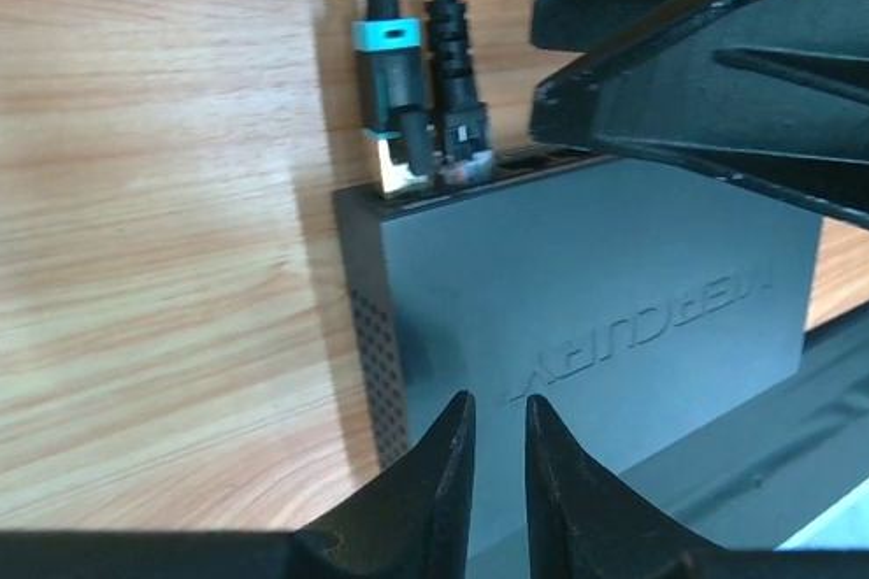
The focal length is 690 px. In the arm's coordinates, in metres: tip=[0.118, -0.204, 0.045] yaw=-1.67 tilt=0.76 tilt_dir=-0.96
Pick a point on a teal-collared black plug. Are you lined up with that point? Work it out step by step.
Teal-collared black plug: pixel (388, 44)
Where the gripper would land if lowered straight down: (463, 385)
Offset right in the image ≈ -0.011 m
Offset up in the image ≈ 0.074 m
Image right, in the arm's axes = (cos(yaw), sin(yaw)) = (cos(-1.67), sin(-1.67)) = (-0.099, -0.995)
Image up, in the arm's axes = (-sin(yaw), cos(yaw)) = (0.995, -0.099)
Move = offset right · image right + offset up · image up = -0.011 · (-0.099, -0.995) + 0.074 · (0.995, -0.099) = (0.075, 0.004) m
Target = tip + move = (0.118, -0.204) + (0.075, 0.004) = (0.193, -0.200) m
Distance to move = √(0.075² + 0.004²) = 0.075 m
Lined up (within 0.02 m)? 0.075 ≥ 0.02, so no
